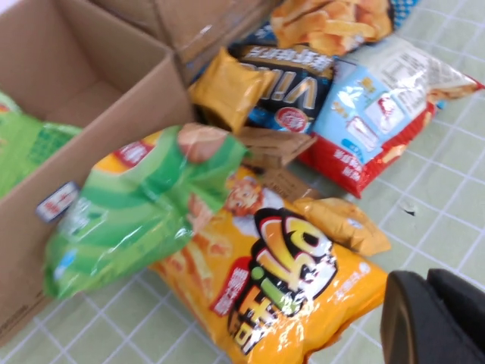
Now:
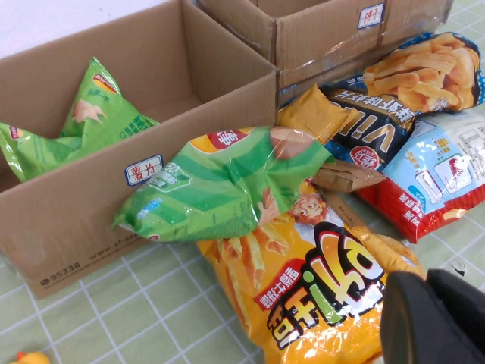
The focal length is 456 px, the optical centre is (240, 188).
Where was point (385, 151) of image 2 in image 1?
[311, 107]
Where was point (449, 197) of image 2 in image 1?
[384, 139]
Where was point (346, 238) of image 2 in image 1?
[288, 219]
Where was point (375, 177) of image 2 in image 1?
[305, 143]
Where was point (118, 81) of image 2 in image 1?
[10, 93]
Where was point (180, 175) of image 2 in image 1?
[91, 213]
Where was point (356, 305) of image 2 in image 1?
[310, 287]
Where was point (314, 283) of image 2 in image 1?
[265, 278]
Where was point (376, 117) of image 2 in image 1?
[293, 73]
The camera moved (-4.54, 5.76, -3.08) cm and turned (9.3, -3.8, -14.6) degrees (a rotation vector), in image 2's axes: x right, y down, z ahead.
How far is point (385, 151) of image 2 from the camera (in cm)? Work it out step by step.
In image 1: (311, 107)
Lens distortion: small
With the camera's turn undone = (311, 107) rotated by (-9.3, 3.8, 14.6) degrees = (350, 205)
Shift in y = 205 - 151 = 54 px
Pixels from centre = 205 - 188 = 17 px
Depth = (focal length * move down - pixels from centre * move ahead) / shift = (456 * 5.76 - 17 * (-3.08)) / 54 = (2626.56 - (-52.36)) / 54 = 2678.92 / 54 = 49.6 cm
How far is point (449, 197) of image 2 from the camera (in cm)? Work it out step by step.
In image 1: (384, 139)
Lens distortion: small
With the camera's turn undone = (384, 139) rotated by (-9.3, 3.8, 14.6) degrees = (417, 255)
Shift in y = 255 - 197 = 58 px
Pixels from centre = 255 - 188 = 67 px
Depth = (focal length * move down - pixels from centre * move ahead) / shift = (456 * 5.76 - 67 * (-3.08)) / 58 = (2626.56 - (-206.36)) / 58 = 2832.92 / 58 = 48.8 cm
